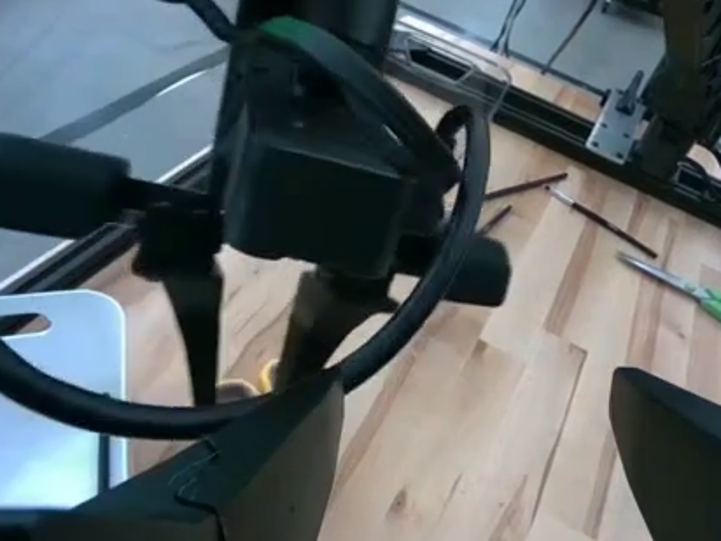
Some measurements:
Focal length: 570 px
**Question:** Along the viewing direction, how far away is the surface at (373, 540) in meters? Roughly is fine. Reply in plain English.
**Answer:** It's about 0.33 meters away.

**Question:** The surface at (168, 480): less than 0.2 meters from camera?
**Answer:** yes

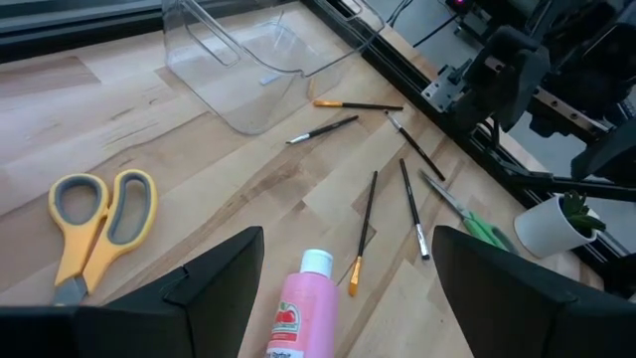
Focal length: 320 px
**Question:** Along the viewing direction, how far away is the surface at (447, 116) in meters? Roughly is fine. Reply in plain English.
**Answer:** It's about 0.55 meters away.

**Question:** The surface at (132, 78): less than 0.2 meters from camera?
**Answer:** no

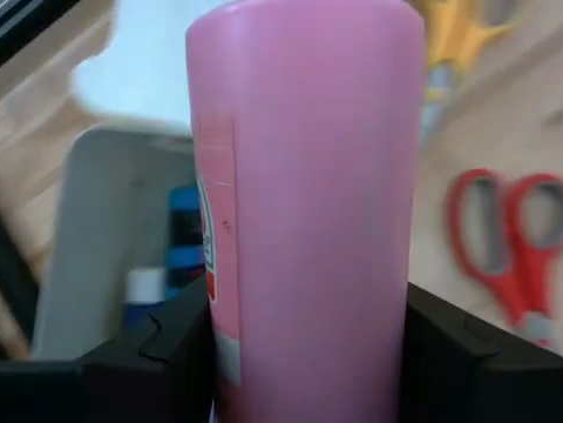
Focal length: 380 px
**Question:** Along the viewing direction, how far away is the surface at (384, 280) in meters? Roughly is fine. Reply in plain English.
**Answer:** It's about 0.07 meters away.

**Question:** The surface at (265, 282): less than 0.09 meters from camera?
**Answer:** yes

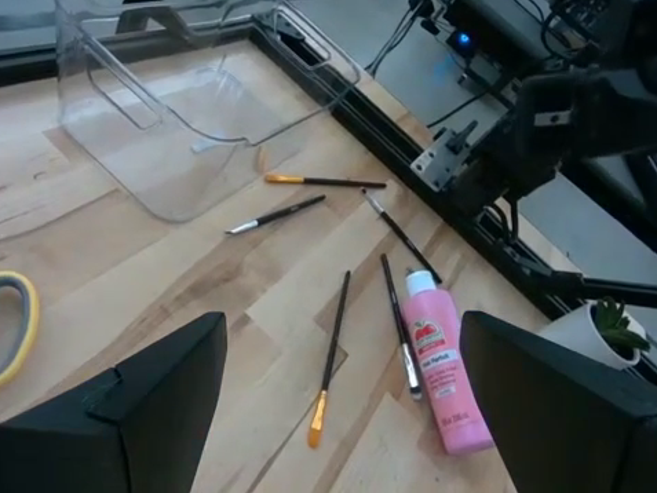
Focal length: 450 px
**Question:** Along the viewing direction, how far away is the surface at (233, 269) in meters? Roughly is fine. Reply in plain English.
**Answer:** It's about 0.37 meters away.

**Question:** The surface at (634, 325): less than 0.92 meters from camera?
**Answer:** yes

